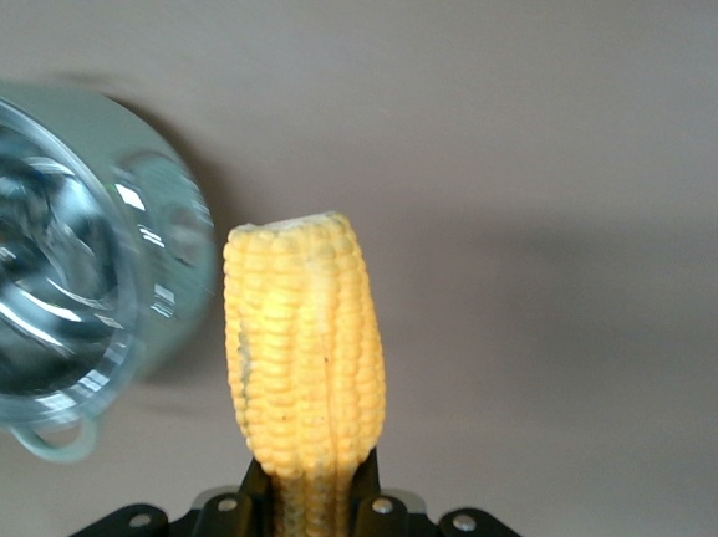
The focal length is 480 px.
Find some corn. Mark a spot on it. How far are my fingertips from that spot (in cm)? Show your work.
Where the fingertips would meet: pixel (319, 470), depth ≈ 16.4 cm
Corn: pixel (305, 362), depth ≈ 12.1 cm
Ahead = object depth - fingertip depth = 12.1 - 16.4 = -4.3 cm
Right of the fingertips ≈ -0.1 cm
Down from the fingertips ≈ -4.3 cm
Total distance = sqrt(ahead^2 + right^2 + down^2) = sqrt((-4.3)^2 + (-0.1)^2 + (-4.3)^2) = 6.1 cm
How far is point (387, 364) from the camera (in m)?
0.454
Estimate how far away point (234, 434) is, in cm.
49.6
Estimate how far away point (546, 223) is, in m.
0.391
